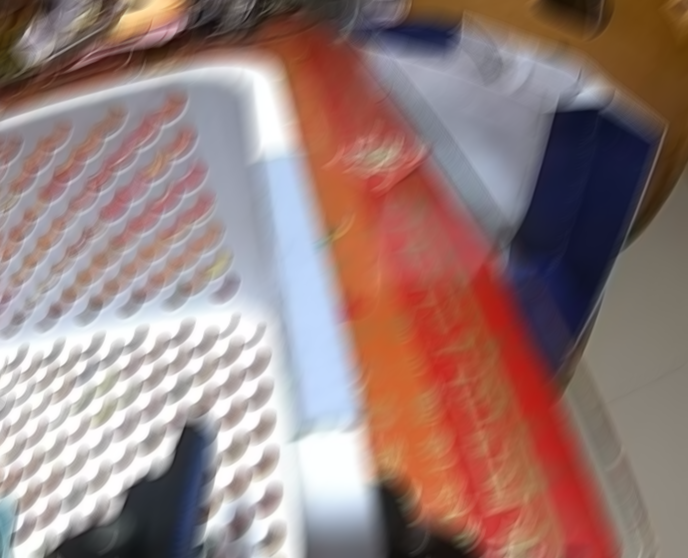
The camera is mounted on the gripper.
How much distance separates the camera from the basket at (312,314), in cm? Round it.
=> 9 cm.
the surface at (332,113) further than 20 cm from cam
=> Yes.
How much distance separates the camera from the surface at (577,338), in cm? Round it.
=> 58 cm.
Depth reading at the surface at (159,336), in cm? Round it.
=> 21 cm.
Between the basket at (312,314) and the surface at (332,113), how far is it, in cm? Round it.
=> 33 cm.
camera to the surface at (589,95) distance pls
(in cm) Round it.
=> 45 cm.
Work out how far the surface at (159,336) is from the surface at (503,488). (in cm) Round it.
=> 16 cm.
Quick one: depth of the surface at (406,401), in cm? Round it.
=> 22 cm.
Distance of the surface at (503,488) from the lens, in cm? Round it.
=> 19 cm.
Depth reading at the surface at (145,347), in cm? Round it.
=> 20 cm.
